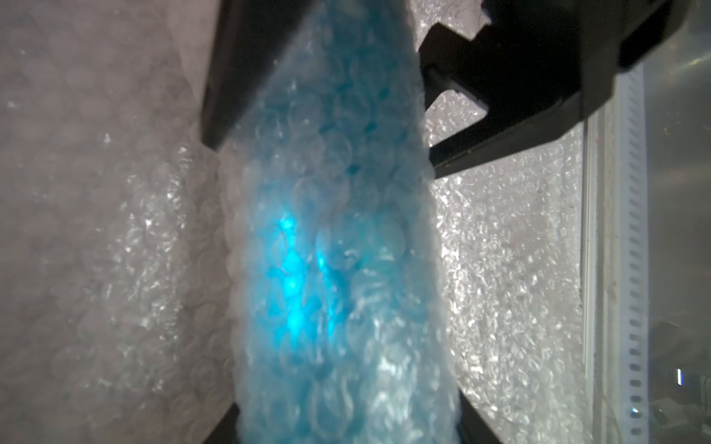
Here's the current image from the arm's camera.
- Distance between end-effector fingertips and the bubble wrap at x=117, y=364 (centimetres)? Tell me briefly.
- 8.1 centimeters, roughly.
